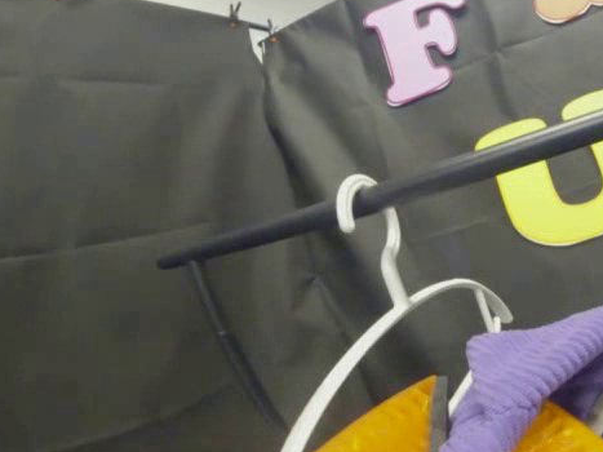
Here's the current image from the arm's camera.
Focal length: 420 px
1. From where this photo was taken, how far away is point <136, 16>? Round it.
100 cm
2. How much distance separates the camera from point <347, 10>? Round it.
106 cm
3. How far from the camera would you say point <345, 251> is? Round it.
107 cm
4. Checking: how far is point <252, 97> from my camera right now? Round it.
121 cm
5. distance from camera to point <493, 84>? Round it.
81 cm
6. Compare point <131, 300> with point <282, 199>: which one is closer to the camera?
point <131, 300>
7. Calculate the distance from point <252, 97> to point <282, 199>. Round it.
37 cm
